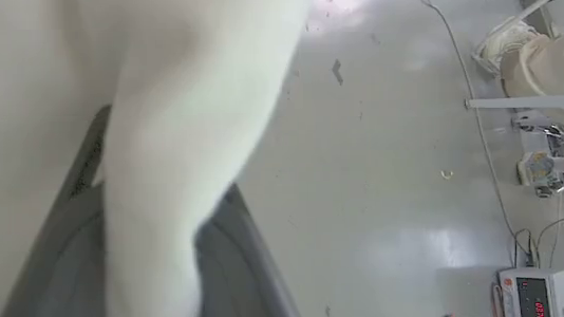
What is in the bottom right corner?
It is a white device with a dark display showing red digits.
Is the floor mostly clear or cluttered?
Mostly clear
Answer this for the image: the spot at (506, 255) closer to the camera than the polished floor at (383, 201)? Yes or no?
no
How far away does the red-digit meter at (537, 300) sit from the point where this was shot in m? Number only.
1.84
Find out if the spot at (528, 281) is farther than 2.7 meters from the camera
Yes or no?
no
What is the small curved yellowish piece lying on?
It is lying on the shiny grey floor.
How far is the spot at (439, 33) beyond the spot at (327, 136) as seen from the camera in m? Number only.
0.72
